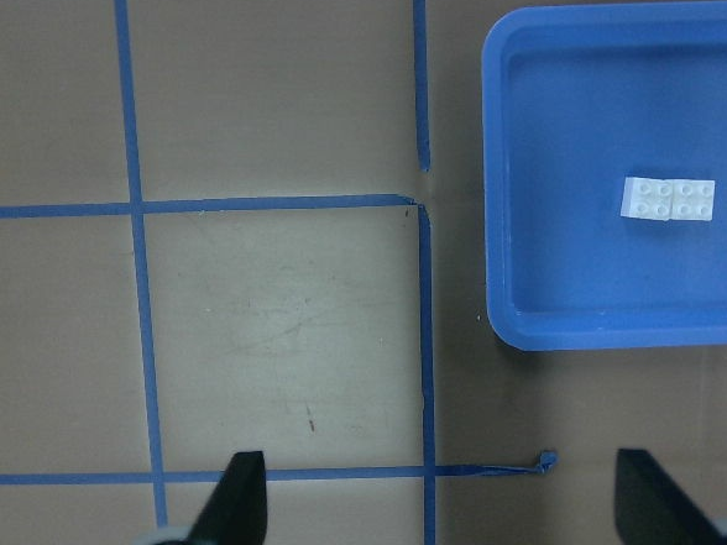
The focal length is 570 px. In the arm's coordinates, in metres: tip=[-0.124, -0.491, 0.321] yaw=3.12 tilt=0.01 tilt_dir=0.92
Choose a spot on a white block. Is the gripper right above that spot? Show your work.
White block: at (647, 195)
Spot straight below the gripper: (416, 272)
Gap right in the image ≈ 0.186 m
Gap up in the image ≈ 0.065 m
Image right, in the arm's axes = (cos(yaw), sin(yaw)) = (cos(3.12), sin(3.12)) = (-1.000, 0.022)
Image up, in the arm's axes = (-sin(yaw), cos(yaw)) = (-0.022, -1.000)
Move = gap right * image right + gap up * image up = 0.186 * (-1.000, 0.022) + 0.065 * (-0.022, -1.000) = (-0.187, -0.061) m
Goal = tip + move = (-0.124, -0.491) + (-0.187, -0.061) = (-0.311, -0.552) m
Length of the move = sqrt((-0.187)^2 + (-0.061)^2) = 0.197 m
Lined up (within 0.02 m)? 0.197 >= 0.02, so no
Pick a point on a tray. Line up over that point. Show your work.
Tray: at (602, 94)
Spot straight below the gripper: (416, 272)
Gap right in the image ≈ 0.152 m
Gap up in the image ≈ 0.147 m
Image right, in the arm's axes = (cos(yaw), sin(yaw)) = (cos(3.12), sin(3.12)) = (-1.000, 0.022)
Image up, in the arm's axes = (-sin(yaw), cos(yaw)) = (-0.022, -1.000)
Move = gap right * image right + gap up * image up = 0.152 * (-1.000, 0.022) + 0.147 * (-0.022, -1.000) = (-0.155, -0.144) m
Goal = tip + move = (-0.124, -0.491) + (-0.155, -0.144) = (-0.279, -0.635) m
Length of the move = sqrt((-0.155)^2 + (-0.144)^2) = 0.212 m
Lined up to begin with (within 0.02 m)? 0.212 >= 0.02, so no
